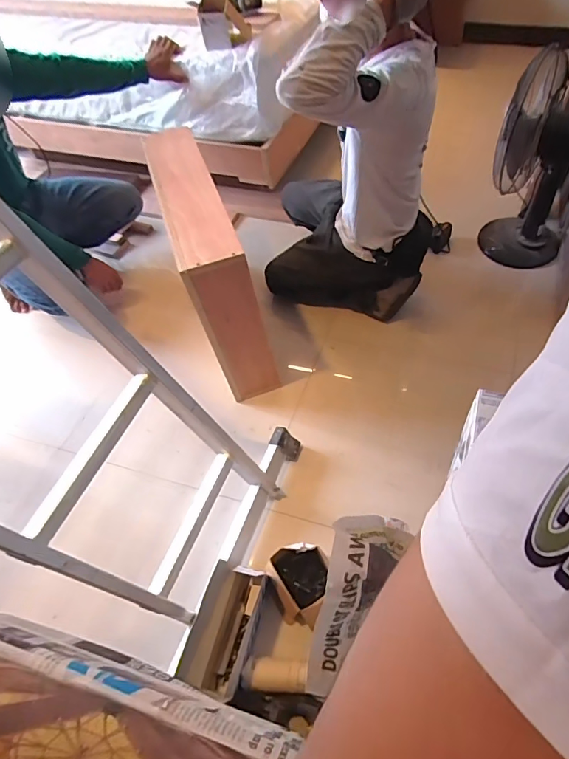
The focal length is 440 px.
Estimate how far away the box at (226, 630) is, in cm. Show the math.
Endpoints: (249, 569), (202, 692)
Physical size ≈ 27.9 cm
Apparent size = √((249 − 202)² + (692 − 569)²) = 132 px
Distance from the camera = focal length × physical size ÷ apparent size = 440 × 27.9 ÷ 132 = 93.0 cm
